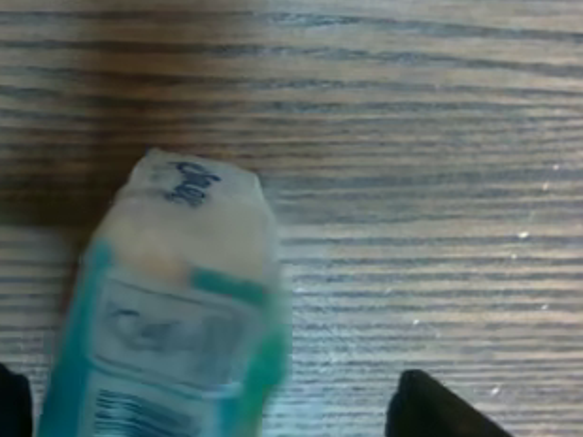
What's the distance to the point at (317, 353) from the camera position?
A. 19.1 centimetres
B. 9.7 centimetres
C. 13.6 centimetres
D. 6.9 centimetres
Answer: C.
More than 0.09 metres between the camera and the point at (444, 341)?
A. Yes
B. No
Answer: A.
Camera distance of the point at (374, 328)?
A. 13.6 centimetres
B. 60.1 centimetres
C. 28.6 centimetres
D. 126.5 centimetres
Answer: A.
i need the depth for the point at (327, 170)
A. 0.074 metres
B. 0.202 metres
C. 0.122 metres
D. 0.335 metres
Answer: C.
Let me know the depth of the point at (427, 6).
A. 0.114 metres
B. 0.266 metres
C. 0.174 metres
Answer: A.
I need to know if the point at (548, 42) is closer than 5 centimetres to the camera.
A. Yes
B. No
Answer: B.
